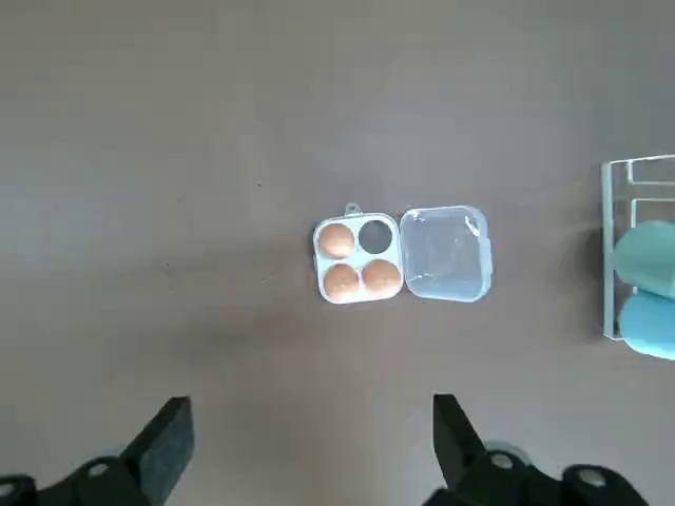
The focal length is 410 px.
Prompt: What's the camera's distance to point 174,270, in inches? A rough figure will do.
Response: About 21in.

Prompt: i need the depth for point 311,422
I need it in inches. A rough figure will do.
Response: Roughly 22in.

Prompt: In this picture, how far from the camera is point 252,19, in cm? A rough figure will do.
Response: Maybe 48cm.

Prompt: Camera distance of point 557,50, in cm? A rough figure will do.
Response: Approximately 49cm.

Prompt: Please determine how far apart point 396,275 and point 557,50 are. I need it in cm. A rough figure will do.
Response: That's roughly 34cm.

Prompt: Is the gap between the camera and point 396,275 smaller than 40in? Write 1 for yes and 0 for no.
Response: 1

